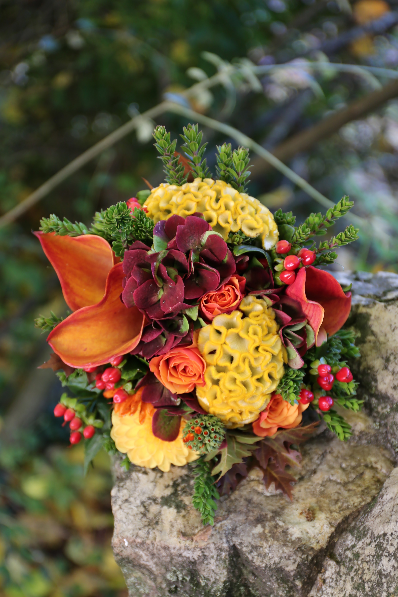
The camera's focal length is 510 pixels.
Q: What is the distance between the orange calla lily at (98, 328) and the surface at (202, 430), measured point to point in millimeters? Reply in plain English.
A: The Euclidean distance from the orange calla lily at (98, 328) to the surface at (202, 430) measures 119 millimetres.
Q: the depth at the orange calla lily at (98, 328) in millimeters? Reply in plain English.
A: From where the picture was taken, the orange calla lily at (98, 328) is about 424 millimetres away.
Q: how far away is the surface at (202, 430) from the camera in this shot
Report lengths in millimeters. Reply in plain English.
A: The surface at (202, 430) lies at roughly 413 millimetres from the camera.
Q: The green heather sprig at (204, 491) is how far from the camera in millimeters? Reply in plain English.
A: The camera sees the green heather sprig at (204, 491) at a depth of 426 millimetres.
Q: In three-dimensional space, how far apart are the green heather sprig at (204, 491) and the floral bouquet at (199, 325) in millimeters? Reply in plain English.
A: Between the green heather sprig at (204, 491) and the floral bouquet at (199, 325), the distance is 140 millimetres.
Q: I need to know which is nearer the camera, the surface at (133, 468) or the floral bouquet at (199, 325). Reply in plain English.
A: Of the two, the surface at (133, 468) and the floral bouquet at (199, 325), the one nearest the camera is the floral bouquet at (199, 325).
